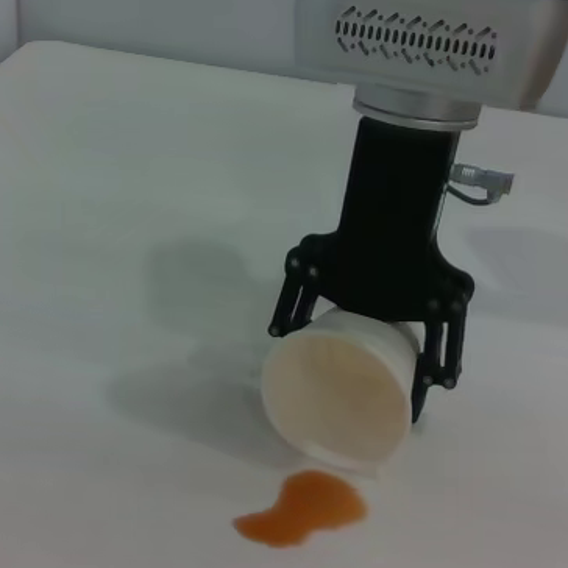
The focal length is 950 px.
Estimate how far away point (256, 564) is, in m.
0.398
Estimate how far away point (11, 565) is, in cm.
38.5
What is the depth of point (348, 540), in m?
0.413
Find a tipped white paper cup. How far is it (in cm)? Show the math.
Pixel: (342, 392)
Opposite edges: (261, 372), (411, 405)
Size in the image = √((411 - 261)² + (405 - 372)²) = 154 px
Real size ≈ 7.0 cm
Depth = focal length × real size / size in the image = 950 × 7.0 / 154 = 43.2 cm
